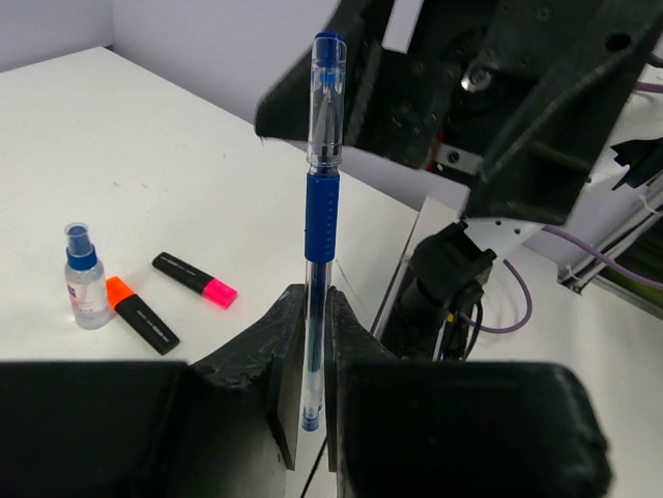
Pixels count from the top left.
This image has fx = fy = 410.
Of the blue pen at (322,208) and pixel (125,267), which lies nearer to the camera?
The blue pen at (322,208).
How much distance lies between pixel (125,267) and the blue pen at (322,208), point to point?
Around 417mm, point to point.
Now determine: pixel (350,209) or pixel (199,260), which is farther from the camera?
Pixel (350,209) is further.
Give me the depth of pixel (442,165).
The depth is 203mm.
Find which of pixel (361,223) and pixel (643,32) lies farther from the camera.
That's pixel (361,223).
